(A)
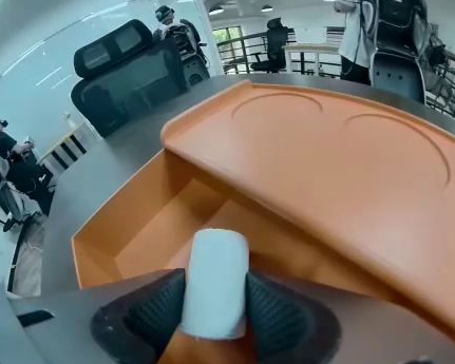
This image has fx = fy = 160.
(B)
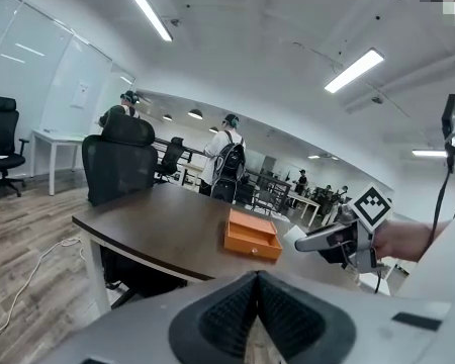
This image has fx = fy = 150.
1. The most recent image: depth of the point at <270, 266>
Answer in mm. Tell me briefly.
Approximately 515 mm.
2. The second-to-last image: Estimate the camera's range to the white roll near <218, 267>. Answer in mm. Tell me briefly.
Close to 97 mm.
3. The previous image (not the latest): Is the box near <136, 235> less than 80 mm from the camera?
No.
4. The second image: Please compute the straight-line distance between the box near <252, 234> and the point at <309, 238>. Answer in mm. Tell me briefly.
Roughly 471 mm.
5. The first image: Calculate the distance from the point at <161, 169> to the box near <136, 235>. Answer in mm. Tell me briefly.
approx 83 mm
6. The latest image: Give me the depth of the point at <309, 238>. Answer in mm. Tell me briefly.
The depth is 251 mm.
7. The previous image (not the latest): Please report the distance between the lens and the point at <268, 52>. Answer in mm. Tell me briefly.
Approximately 2296 mm.
